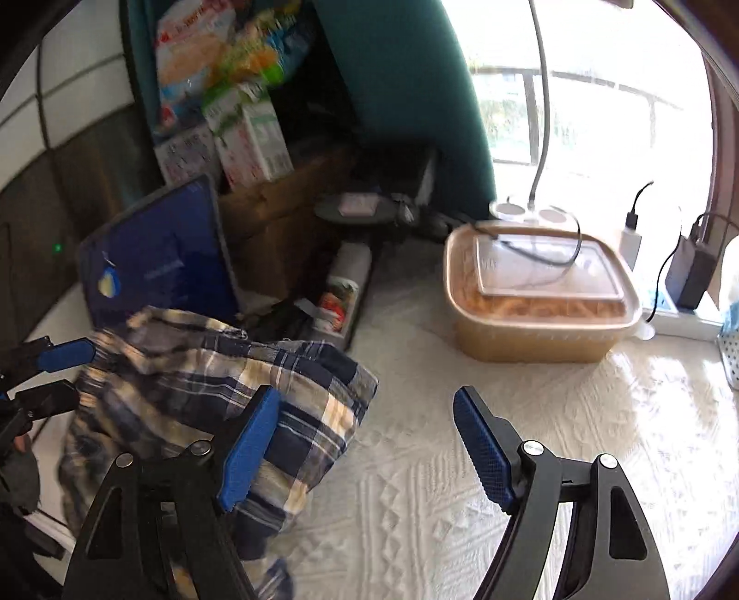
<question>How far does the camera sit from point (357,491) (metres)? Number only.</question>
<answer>0.158</answer>
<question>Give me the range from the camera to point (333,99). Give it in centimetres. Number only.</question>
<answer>24.2</answer>
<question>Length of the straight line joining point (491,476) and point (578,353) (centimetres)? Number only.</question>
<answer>16.1</answer>
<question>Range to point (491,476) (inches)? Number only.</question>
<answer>2.8</answer>
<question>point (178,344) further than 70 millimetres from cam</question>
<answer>yes</answer>
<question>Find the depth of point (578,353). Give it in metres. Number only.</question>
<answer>0.173</answer>
